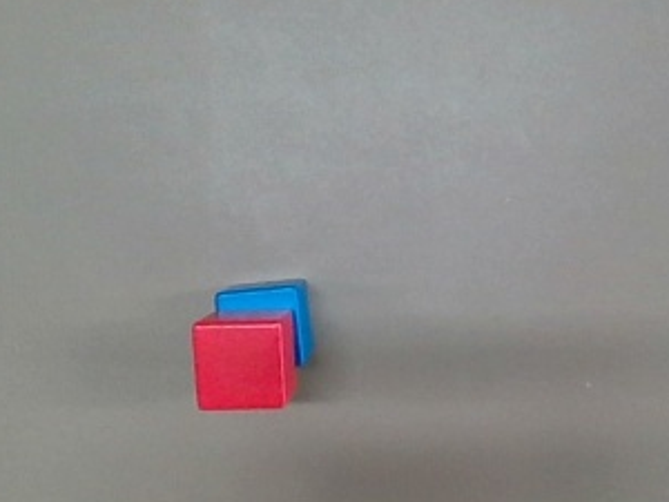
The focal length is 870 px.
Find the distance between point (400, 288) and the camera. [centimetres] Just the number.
55.9
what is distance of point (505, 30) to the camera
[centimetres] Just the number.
54.3
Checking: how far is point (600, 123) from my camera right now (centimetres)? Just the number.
54.1
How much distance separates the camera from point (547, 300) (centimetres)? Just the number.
55.1
